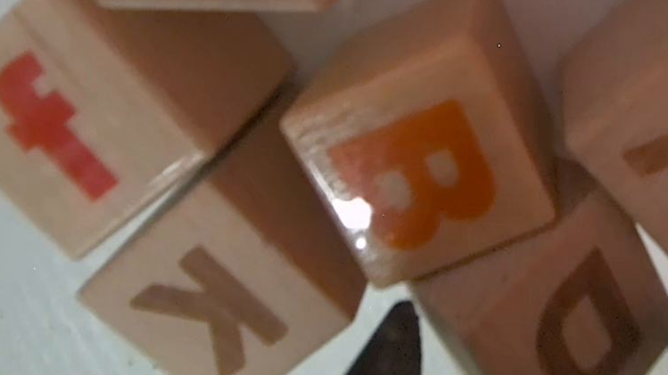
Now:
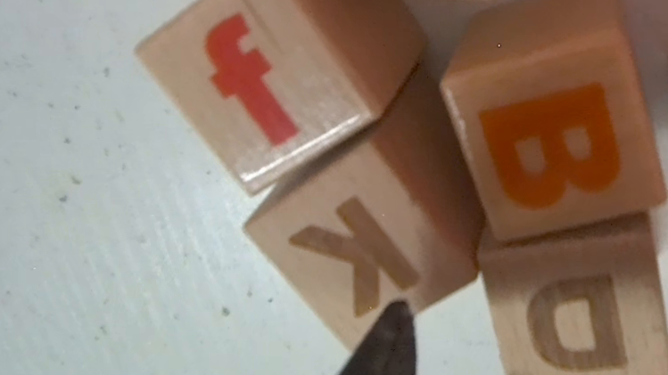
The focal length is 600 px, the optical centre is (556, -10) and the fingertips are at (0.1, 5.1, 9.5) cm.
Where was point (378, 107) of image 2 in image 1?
[212, 145]
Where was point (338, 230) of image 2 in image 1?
[186, 286]
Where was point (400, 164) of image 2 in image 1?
[251, 205]
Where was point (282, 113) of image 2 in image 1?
[96, 162]
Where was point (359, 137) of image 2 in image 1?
[196, 180]
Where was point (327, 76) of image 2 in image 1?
[144, 114]
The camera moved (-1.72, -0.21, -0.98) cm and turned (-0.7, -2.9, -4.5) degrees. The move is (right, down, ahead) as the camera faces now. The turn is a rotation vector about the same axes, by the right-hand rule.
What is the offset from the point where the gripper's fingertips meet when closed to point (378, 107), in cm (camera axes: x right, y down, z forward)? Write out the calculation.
Match in image 1: (212, 145)
Lens distortion: small
Corrected for the turn = (212, 145) rotated by (0.7, 2.9, 4.5) degrees = (242, 108)
Parallax in x = 242 − 378 = -136 px
Pixels from centre = 242 − 556 = -314 px
Depth = (focal length × move right − pixels from centre × move ahead) / parallax = (600 × (-1.72) − (-314) × (-0.98)) / (-136) = (-1032 − 307.72) / (-136) = -1339.72 / (-136) = 9.9 cm
Right of the camera = (x − centre x) × depth / focal length = (378 − 556) × 9.9 / 600 = -2.9 cm
Down from the camera = (y − centre y) × depth / focal length = (107 − (-10)) × 9.9 / 600 = 1.9 cm
From the fingertips = (right, down, depth) − fingertips = (-2.9, 1.9, 9.9) − (0.1, 5.1, 9.5) = (-3.0, -3.2, 0.4) cm
If I closed now, would that point be between the fingertips? no
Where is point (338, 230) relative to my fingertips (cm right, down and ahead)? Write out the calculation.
Match in image 1: (186, 286)
Lens distortion: small
Corrected for the turn = (186, 286) rotated by (0.7, 2.9, 4.5) degrees = (208, 241)
Parallax in x = 208 − 338 = -130 px
Pixels from centre = 208 − 556 = -348 px
Depth = (focal length × move right − pixels from centre × move ahead) / parallax = (600 × (-1.72) − (-348) × (-0.98)) / (-130) = (-1032 − 341.04) / (-130) = -1373.04 / (-130) = 10.6 cm
Right of the camera ≈ -3.8 cm
Down from the camera ≈ 3.9 cm
From the fingertips = (right, down, depth) − fingertips = (-3.8, 3.9, 10.6) − (0.1, 5.1, 9.5) = (-3.9, -1.2, 1.1) cm
If I closed now, would that point be between the fingertips? maybe
